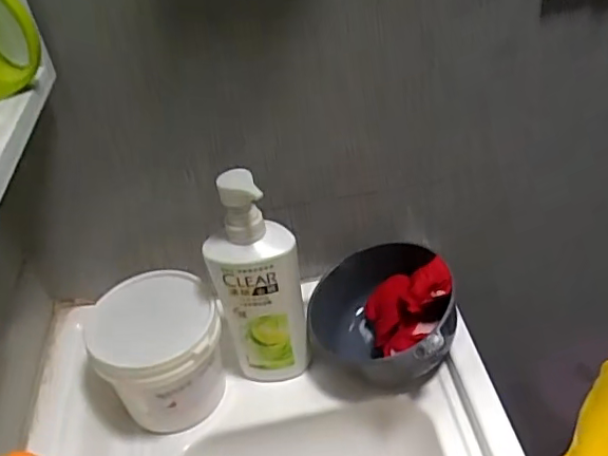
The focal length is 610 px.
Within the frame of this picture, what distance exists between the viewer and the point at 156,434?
2.115 ft

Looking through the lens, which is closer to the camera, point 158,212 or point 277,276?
point 277,276

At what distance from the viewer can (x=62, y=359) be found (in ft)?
2.186

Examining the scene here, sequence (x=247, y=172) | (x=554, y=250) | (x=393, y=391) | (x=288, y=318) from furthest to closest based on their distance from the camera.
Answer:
(x=554, y=250) → (x=393, y=391) → (x=288, y=318) → (x=247, y=172)

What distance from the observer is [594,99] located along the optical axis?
0.650 metres

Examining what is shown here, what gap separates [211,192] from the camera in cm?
64.8

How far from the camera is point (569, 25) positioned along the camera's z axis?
59.6cm

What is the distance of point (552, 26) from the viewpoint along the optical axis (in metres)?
0.592

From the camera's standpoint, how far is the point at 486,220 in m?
0.727

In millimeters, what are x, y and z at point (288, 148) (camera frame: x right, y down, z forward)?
(-15, -80, 615)

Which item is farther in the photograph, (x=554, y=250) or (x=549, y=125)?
(x=554, y=250)

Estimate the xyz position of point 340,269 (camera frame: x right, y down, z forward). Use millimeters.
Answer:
(41, 47, 686)

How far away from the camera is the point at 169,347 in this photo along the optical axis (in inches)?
22.73

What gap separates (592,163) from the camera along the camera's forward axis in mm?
697

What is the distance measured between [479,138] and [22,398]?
56.9 centimetres

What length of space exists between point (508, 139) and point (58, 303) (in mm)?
537

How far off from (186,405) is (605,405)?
402 millimetres

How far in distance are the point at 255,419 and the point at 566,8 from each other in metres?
0.523

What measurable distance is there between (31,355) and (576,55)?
66.8 cm

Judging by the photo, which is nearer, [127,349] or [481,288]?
[127,349]

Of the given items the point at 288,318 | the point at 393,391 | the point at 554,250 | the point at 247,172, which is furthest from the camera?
the point at 554,250

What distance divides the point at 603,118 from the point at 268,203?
38.6 centimetres

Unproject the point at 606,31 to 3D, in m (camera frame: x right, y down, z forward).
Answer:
(0.311, -0.203, 0.607)
